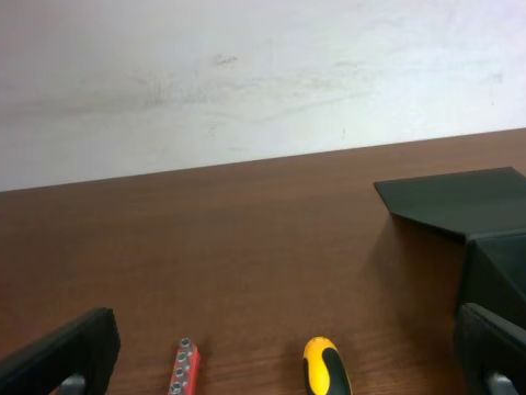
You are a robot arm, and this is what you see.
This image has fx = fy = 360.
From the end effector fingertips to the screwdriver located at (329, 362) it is 169 mm.
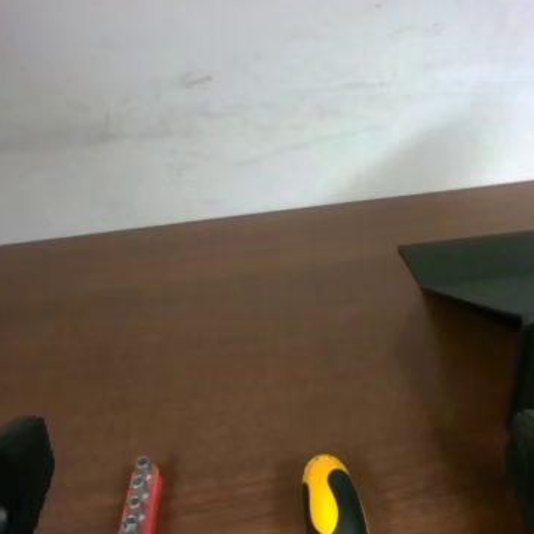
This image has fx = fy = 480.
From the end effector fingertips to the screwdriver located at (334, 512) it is 164 mm.
